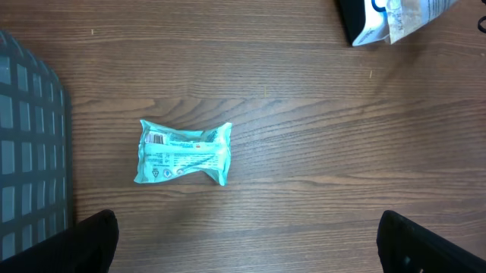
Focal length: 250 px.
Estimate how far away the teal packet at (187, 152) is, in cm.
33.4
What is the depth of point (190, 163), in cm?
32.0
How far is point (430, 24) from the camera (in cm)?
43.6
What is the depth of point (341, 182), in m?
0.39
